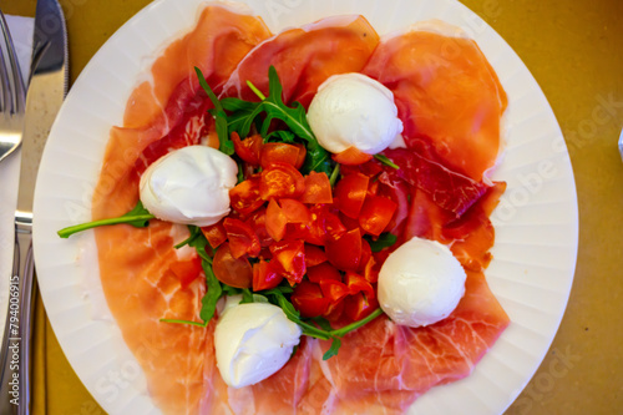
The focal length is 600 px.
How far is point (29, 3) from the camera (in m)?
0.332
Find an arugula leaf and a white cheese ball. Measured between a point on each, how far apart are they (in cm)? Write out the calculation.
Arugula leaf: at (127, 218), depth ≈ 29.8 cm
White cheese ball: at (190, 186), depth ≈ 28.4 cm
Gap across the image ≈ 3.7 cm
Depth gap = 29.8 − 28.4 = 1.4 cm
Total distance = √(gap across the image² + depth gap²) = √(3.7² + 1.4²) = 4.0 cm
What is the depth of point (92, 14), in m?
0.334
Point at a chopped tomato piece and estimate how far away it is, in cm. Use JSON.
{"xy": [351, 193], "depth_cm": 30.0}
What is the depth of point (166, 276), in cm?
30.9
